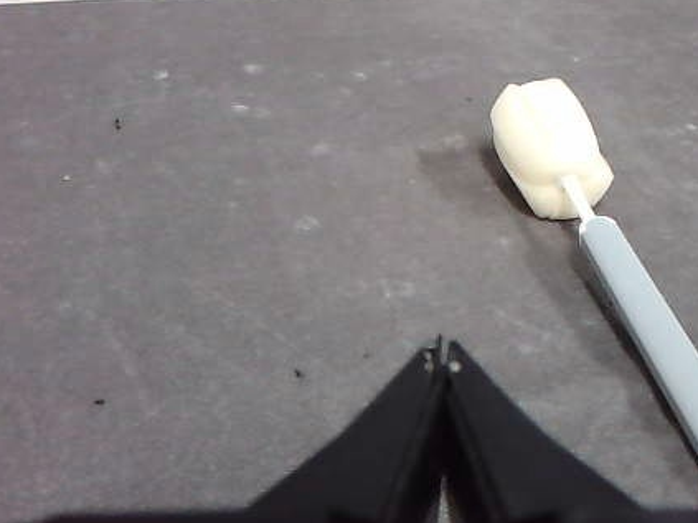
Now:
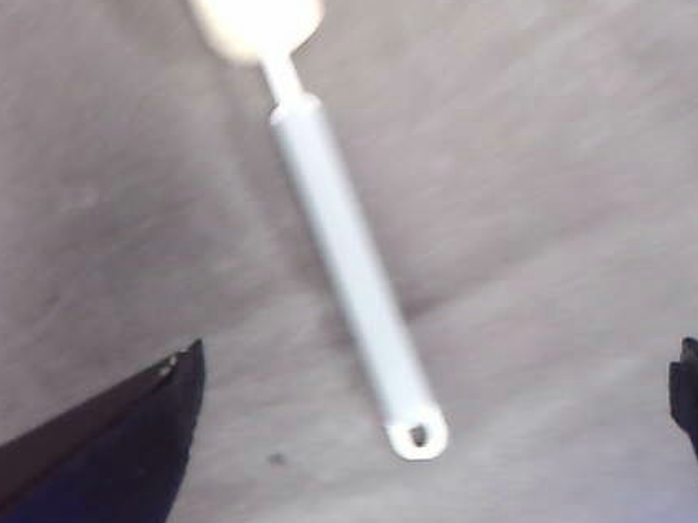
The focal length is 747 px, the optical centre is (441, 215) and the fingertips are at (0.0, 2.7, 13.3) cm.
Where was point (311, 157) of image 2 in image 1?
[612, 255]
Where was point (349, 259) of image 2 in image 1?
[661, 340]
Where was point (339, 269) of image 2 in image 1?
[650, 350]
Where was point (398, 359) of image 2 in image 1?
out of view
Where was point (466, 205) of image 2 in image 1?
out of view
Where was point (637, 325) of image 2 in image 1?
out of view
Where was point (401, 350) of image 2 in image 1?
out of view
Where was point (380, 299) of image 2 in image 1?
out of view
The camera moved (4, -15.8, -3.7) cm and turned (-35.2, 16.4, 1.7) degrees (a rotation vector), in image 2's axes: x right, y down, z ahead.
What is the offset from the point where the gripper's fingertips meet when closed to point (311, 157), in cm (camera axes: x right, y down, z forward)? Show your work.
Same point in image 1: (612, 255)
Lens distortion: small
Corrected for the turn = (612, 255) rotated by (35.2, -16.4, -1.7) degrees = (392, -255)
Disparity in y = -255 - 157 = -412 px
Pixels from centre = -255 - 215 = -470 px
Depth = (focal length · move down - pixels from centre · move ahead) / disparity = (747 · (-15.8) - (-470) · (-3.7)) / (-412) = (-11802.6 - 1739) / (-412) = -13541.6 / (-412) = 32.9 cm
Right of the camera = (x - centre x) · depth / focal length = (311 - 441) · 32.9 / 747 = -5.7 cm
Down from the camera = (y - centre y) · depth / focal length = (157 - 215) · 32.9 / 747 = -2.6 cm
Offset = (right, down, depth) - fingertips = (-5.7, -2.6, 32.9) - (0.0, 2.7, 13.3) = (-5.7, -5.3, 19.6) cm
Between the fingers? no
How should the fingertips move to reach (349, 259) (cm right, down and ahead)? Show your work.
Same point in image 1: (661, 340)
Lens distortion: small
Corrected for the turn = (661, 340) rotated by (35.2, -16.4, -1.7) degrees = (441, -147)
Disparity in y = -147 - 259 = -406 px
Pixels from centre = -147 - 215 = -362 px
Depth = (focal length · move down - pixels from centre · move ahead) / disparity = (747 · (-15.8) - (-362) · (-3.7)) / (-406) = (-11802.6 - 1339.4) / (-406) = -13142 / (-406) = 32.4 cm
Right of the camera = (x - centre x) · depth / focal length = (349 - 441) · 32.4 / 747 = -4.0 cm
Down from the camera = (y - centre y) · depth / focal length = (259 - 215) · 32.4 / 747 = 1.9 cm
Offset = (right, down, depth) - fingertips = (-4.0, 1.9, 32.4) - (0.0, 2.7, 13.3) = (-4.0, -0.8, 19.1) cm
Between the fingers? no
